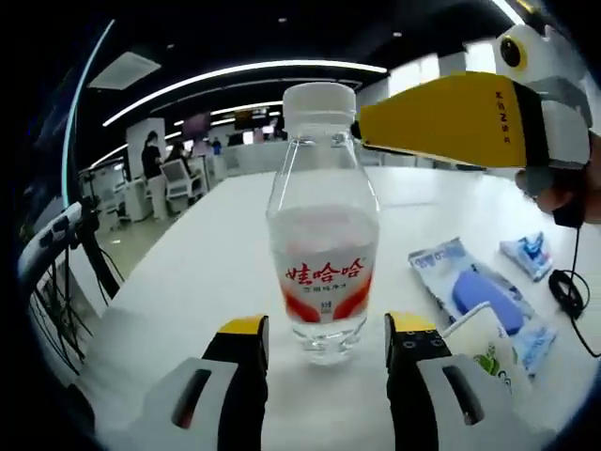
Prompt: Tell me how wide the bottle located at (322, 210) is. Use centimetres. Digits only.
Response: 5

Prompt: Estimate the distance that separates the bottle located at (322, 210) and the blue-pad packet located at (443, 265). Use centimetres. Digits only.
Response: 22

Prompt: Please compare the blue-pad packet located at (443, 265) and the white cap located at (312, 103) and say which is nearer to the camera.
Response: white cap

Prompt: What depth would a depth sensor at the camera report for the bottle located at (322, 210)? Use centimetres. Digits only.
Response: 7

